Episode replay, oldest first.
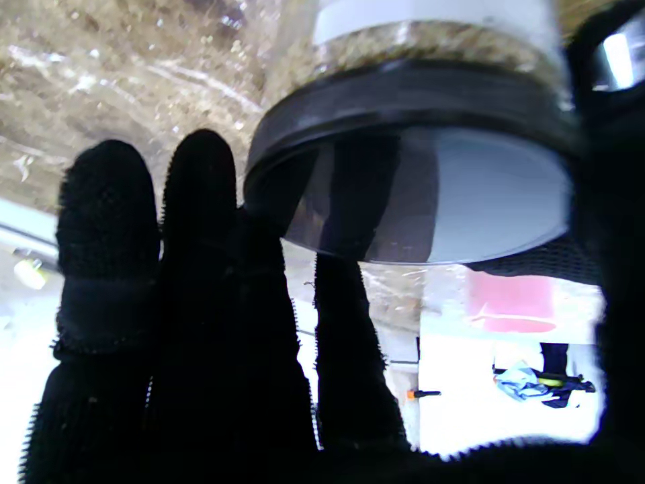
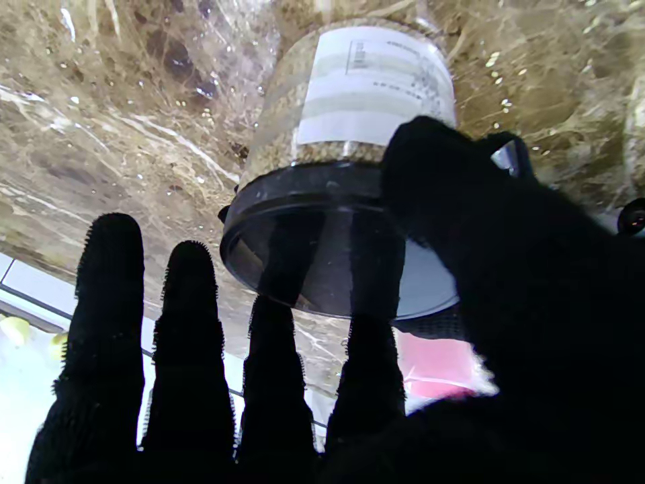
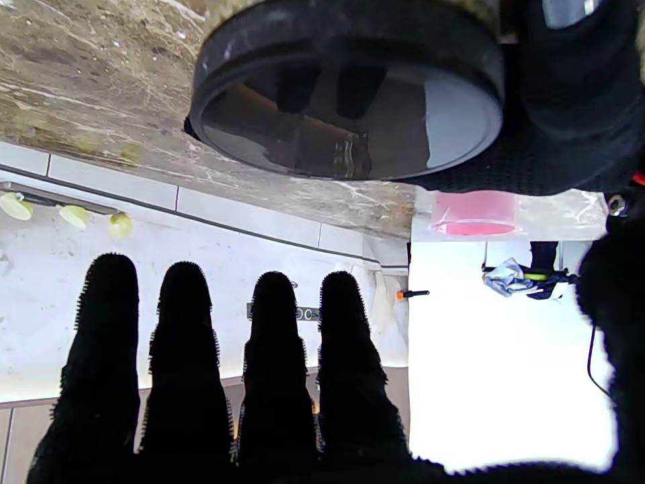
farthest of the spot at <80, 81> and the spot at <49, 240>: The spot at <49, 240>
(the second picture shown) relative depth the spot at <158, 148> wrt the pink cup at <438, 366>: -75 mm
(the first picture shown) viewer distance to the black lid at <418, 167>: 85 mm
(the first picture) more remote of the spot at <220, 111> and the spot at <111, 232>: The spot at <220, 111>
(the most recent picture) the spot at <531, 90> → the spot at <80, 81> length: 300 mm
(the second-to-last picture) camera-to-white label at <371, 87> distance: 120 mm
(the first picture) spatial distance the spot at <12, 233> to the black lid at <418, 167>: 619 mm
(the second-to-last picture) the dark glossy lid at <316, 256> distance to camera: 122 mm
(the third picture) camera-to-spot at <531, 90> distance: 105 mm
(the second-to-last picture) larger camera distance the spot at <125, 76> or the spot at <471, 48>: The spot at <125, 76>
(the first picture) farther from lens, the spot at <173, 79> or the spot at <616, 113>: The spot at <173, 79>
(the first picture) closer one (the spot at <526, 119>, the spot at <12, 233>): The spot at <526, 119>
